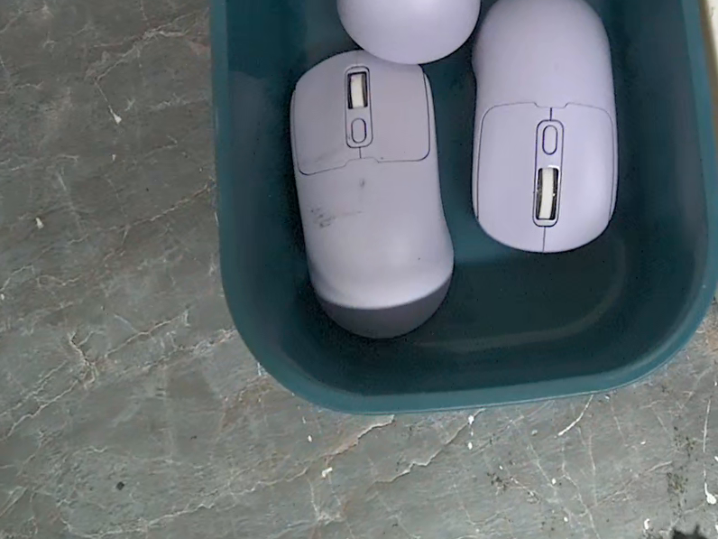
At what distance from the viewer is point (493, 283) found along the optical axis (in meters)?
0.252

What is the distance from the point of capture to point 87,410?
0.922ft

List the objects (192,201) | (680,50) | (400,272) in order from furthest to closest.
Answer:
(192,201) > (400,272) > (680,50)

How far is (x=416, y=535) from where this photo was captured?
0.828ft

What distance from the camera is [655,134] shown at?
0.213m

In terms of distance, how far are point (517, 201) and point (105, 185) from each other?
181 mm

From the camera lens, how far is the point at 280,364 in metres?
0.201

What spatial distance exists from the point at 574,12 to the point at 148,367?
0.225 meters

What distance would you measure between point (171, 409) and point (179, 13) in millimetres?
165

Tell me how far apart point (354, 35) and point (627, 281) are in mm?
146

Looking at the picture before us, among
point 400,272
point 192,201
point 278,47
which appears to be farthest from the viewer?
point 192,201

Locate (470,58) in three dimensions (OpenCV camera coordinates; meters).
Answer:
(0.051, -0.088, 0.262)

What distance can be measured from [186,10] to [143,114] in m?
0.049

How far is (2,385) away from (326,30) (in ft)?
0.650

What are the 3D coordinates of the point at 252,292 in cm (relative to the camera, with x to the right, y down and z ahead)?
(-3.3, 0.6, 20.9)

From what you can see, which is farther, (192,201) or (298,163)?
(192,201)

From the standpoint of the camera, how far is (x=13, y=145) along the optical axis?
0.298 m

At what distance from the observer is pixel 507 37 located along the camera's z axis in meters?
0.232

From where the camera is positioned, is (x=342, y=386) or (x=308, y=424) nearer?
(x=342, y=386)

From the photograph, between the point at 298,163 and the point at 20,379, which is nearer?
the point at 298,163

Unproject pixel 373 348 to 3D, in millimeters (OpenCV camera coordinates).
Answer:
(8, 30, 254)

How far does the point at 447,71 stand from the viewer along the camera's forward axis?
0.263 metres

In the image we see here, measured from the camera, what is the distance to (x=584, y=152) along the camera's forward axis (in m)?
0.219
